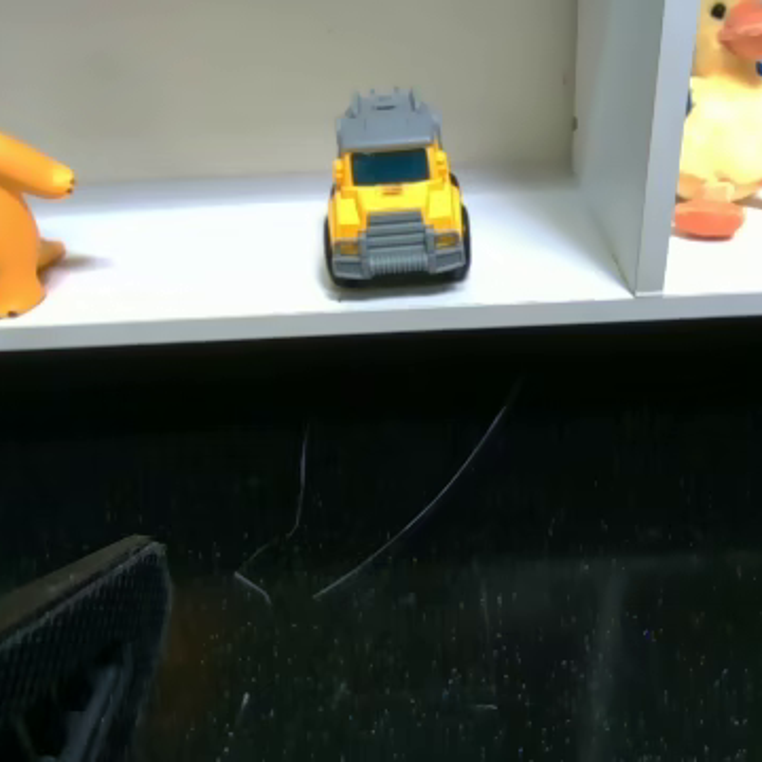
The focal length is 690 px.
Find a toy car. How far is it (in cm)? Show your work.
Pixel: (398, 231)
Edges: (333, 190), (456, 183)
Size in pixels = sqrt((456 - 333)^2 + (190 - 183)^2) = 123 px
True size ≈ 5.1 cm
Distance from the camera = focal length * true size / size in pixels = 690 * 5.1 / 123 = 28.6 cm
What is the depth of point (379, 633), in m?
0.267
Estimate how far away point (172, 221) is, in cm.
38.7
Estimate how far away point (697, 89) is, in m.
0.334
